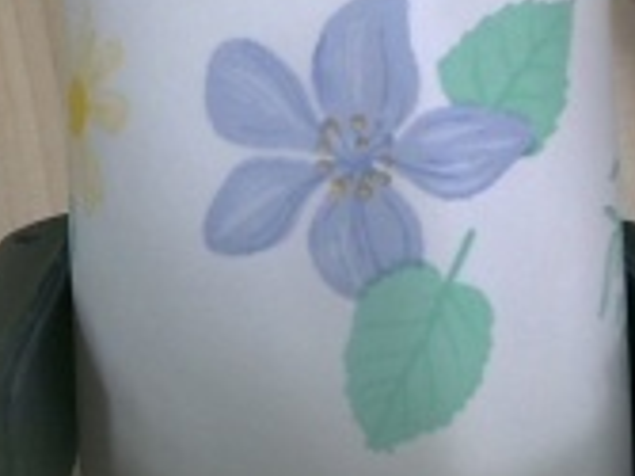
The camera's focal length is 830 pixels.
Let me know how far beyond the white paper cup at (351, 146) the point at (24, 169) sits along the viewing direction. A rough figure will do. Use a full sentence.
=> Along the optical axis, the point at (24, 169) is offset behind the white paper cup at (351, 146) by 4 in.
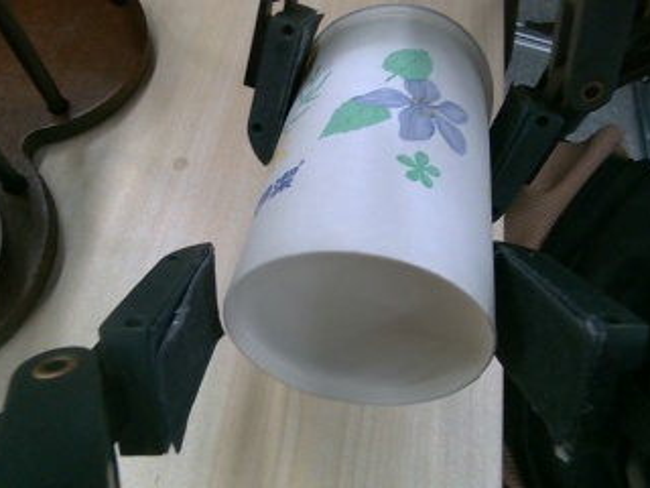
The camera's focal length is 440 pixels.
Let me know how far beyond the point at (118, 314) the point at (224, 74) sits along the viewing direction. A rough figure will do. Use a full sentence.
=> Along the optical axis, the point at (224, 74) is offset behind the point at (118, 314) by 5 in.
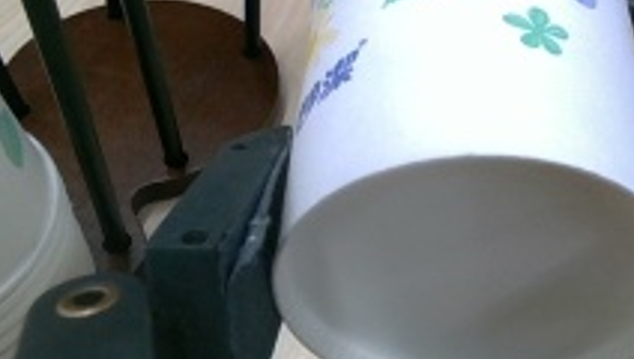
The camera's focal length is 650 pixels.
Let me know how far beyond the paper cup at (479, 100) the point at (37, 127) sits along the viewing direction. A rough figure will do. Use a full sentence.
=> Along the optical axis, the point at (37, 127) is offset behind the paper cup at (479, 100) by 7 in.
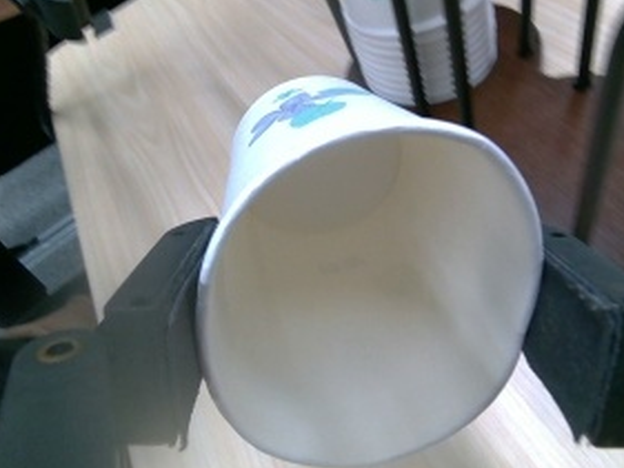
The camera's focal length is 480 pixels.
Let me know how far beyond the point at (165, 58) the point at (9, 147) sits along the viewing direction. A rough figure will do. Use a full sentence.
=> Along the optical axis, the point at (9, 147) is offset behind the point at (165, 58) by 43 in.
